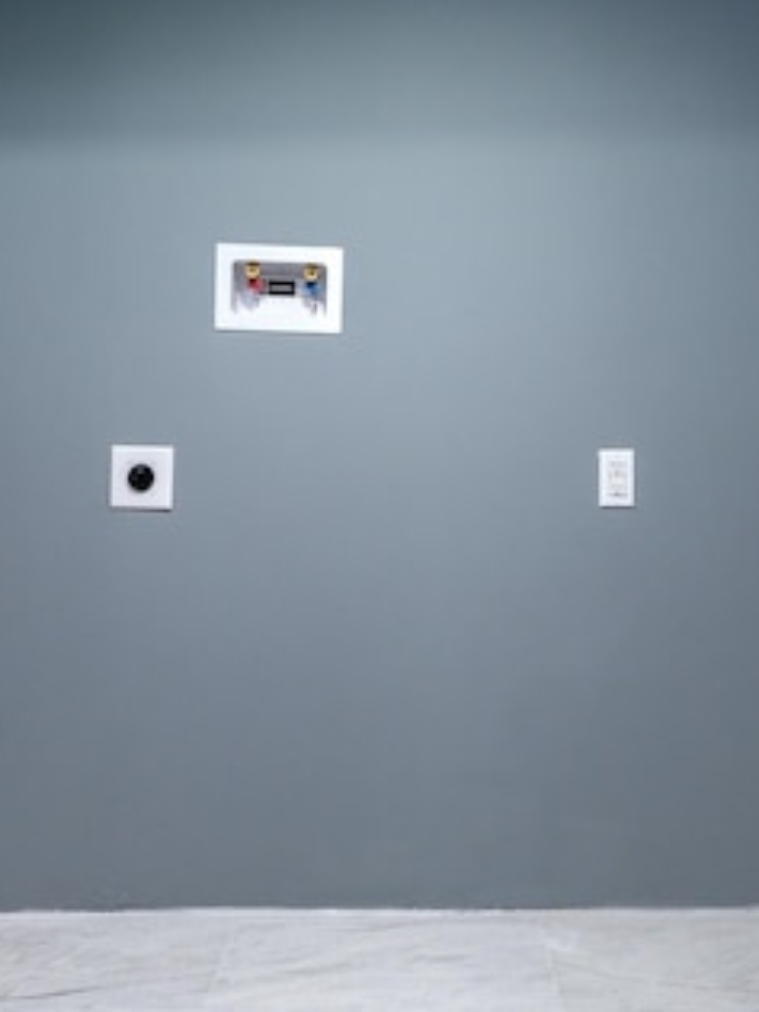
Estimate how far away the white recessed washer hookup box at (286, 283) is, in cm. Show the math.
Endpoints: (214, 288), (343, 288)
True size ≈ 29.2 cm
Apparent size = 343 - 214 = 129 px
Focal length ≈ 1110 px
Distance = focal length * true size / apparent size = 1110 * 29.2 / 129 = 251.3 cm
